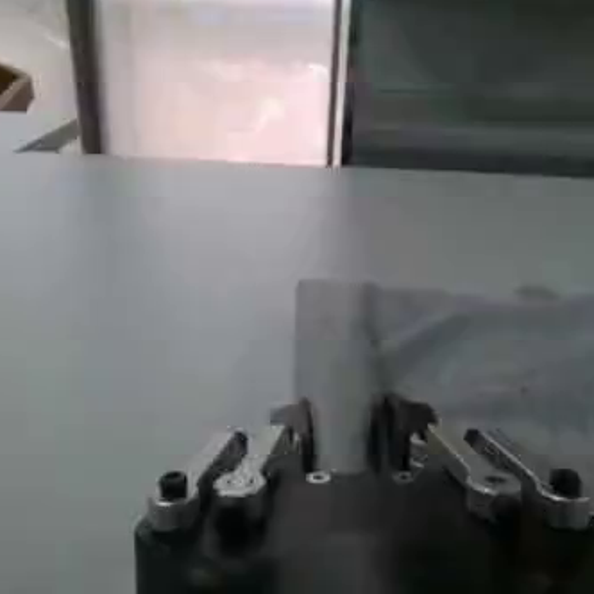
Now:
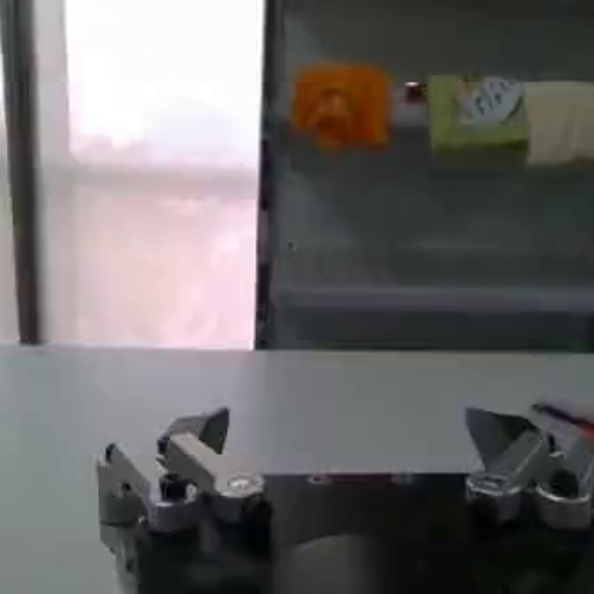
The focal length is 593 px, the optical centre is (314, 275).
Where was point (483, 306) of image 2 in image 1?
[583, 153]
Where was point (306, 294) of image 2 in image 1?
[387, 130]
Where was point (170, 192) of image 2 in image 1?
[237, 28]
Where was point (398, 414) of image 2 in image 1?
[541, 229]
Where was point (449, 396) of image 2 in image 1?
[593, 216]
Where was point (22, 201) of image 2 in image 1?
[82, 37]
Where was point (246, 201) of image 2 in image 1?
[318, 37]
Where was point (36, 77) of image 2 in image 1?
out of view
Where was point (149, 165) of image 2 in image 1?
out of view
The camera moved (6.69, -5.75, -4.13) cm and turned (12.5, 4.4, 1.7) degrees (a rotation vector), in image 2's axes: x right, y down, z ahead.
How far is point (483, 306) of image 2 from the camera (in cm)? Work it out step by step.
Match in image 1: (583, 153)
Lens distortion: small
With the camera's turn undone = (583, 153) rotated by (-12.5, -4.4, -1.7) degrees = (523, 279)
Shift in x = 523 - 483 = 40 px
Pixels from centre = 523 - 314 = 209 px
Depth = (focal length * move right - pixels from centre * move ahead) / shift = (593 * 6.69 - 209 * (-4.13)) / 40 = (3967.17 - (-863.17)) / 40 = 4830.34 / 40 = 120.8 cm
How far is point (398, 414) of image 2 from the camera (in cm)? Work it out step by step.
Match in image 1: (541, 229)
Lens distortion: small
With the camera's turn undone = (541, 229) rotated by (-12.5, -4.4, -1.7) degrees = (492, 353)
Shift in x = 492 - 398 = 94 px
Pixels from centre = 492 - 314 = 178 px
Depth = (focal length * move right - pixels from centre * move ahead) / shift = (593 * 6.69 - 178 * (-4.13)) / 94 = (3967.17 - (-735.14)) / 94 = 4702.31 / 94 = 50.0 cm
